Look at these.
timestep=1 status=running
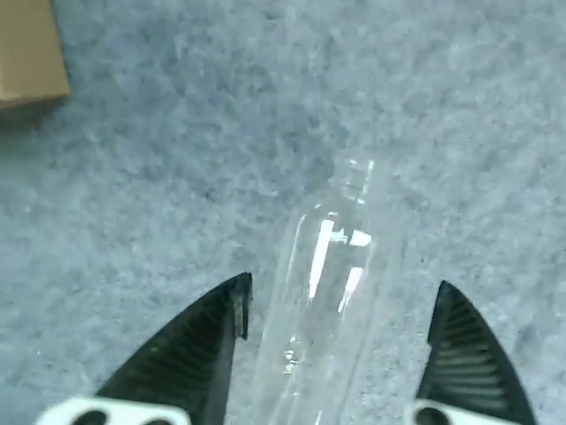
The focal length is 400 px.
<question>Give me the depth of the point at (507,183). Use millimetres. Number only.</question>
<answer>158</answer>
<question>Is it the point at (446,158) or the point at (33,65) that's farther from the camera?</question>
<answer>point at (446,158)</answer>
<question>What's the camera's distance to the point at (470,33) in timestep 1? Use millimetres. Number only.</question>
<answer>141</answer>
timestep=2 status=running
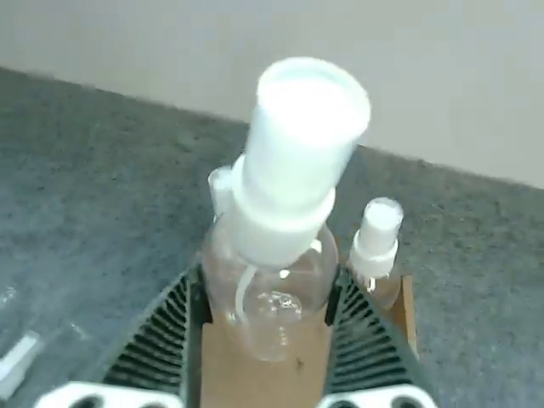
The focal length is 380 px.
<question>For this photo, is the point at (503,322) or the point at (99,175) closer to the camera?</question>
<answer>point at (503,322)</answer>
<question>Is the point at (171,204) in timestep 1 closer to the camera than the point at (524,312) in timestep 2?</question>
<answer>Yes</answer>
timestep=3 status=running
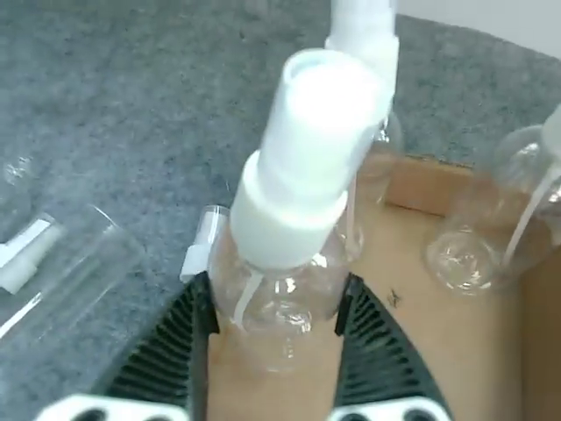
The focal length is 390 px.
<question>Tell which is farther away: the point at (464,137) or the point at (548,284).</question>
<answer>point at (464,137)</answer>
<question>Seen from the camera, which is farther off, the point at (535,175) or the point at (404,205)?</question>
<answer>point at (404,205)</answer>
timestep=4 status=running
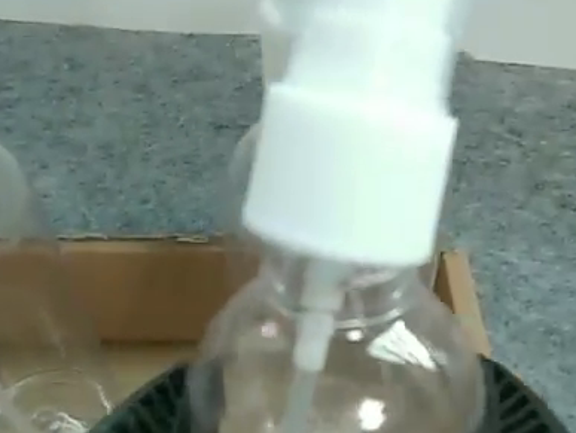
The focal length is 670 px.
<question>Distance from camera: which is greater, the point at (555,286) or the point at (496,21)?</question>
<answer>point at (496,21)</answer>
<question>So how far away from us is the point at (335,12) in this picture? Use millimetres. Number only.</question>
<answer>72</answer>
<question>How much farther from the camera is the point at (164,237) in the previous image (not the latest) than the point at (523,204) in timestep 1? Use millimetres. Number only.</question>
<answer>64</answer>
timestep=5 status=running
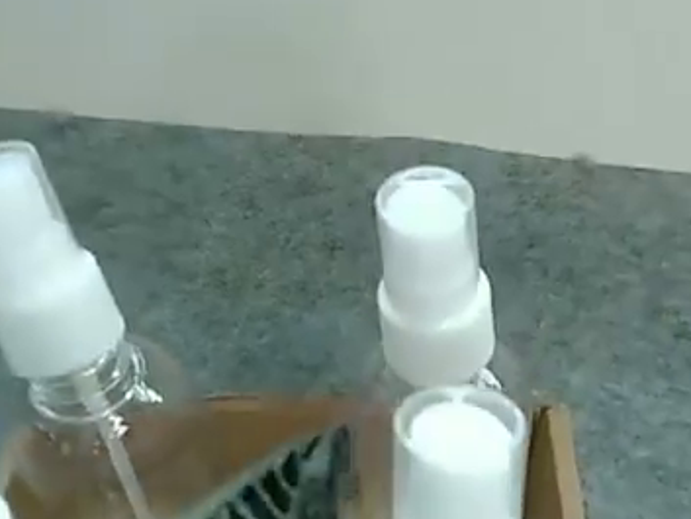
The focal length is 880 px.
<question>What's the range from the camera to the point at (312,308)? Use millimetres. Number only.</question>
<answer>336</answer>
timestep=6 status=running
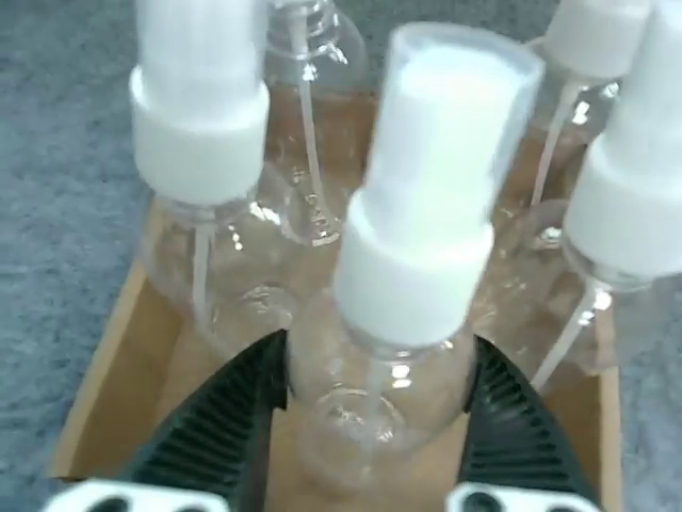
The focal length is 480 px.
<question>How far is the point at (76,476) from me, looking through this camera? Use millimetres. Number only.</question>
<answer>131</answer>
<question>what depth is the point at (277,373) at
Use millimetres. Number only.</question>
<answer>109</answer>
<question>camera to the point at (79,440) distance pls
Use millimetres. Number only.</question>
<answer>134</answer>
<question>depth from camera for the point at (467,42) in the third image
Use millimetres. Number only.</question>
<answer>307</answer>
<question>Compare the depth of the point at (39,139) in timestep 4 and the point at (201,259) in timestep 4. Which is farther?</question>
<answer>point at (39,139) in timestep 4</answer>
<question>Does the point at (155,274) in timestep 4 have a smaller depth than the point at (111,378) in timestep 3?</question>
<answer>No</answer>
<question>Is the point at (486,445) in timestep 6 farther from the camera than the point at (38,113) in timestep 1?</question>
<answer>No</answer>
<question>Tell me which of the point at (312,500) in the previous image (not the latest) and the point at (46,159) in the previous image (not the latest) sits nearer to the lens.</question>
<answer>point at (312,500) in the previous image (not the latest)</answer>
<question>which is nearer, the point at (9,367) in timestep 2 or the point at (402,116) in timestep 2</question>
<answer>point at (9,367) in timestep 2</answer>
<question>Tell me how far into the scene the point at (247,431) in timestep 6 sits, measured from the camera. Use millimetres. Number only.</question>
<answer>87</answer>
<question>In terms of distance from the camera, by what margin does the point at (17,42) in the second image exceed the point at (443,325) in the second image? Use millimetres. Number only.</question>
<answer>172</answer>
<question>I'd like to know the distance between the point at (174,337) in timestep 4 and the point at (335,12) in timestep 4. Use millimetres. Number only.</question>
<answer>144</answer>
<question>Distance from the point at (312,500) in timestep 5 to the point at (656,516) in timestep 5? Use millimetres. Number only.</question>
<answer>192</answer>
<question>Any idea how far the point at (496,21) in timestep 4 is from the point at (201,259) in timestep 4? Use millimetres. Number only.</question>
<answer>194</answer>
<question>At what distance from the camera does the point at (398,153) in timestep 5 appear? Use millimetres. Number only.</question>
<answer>396</answer>
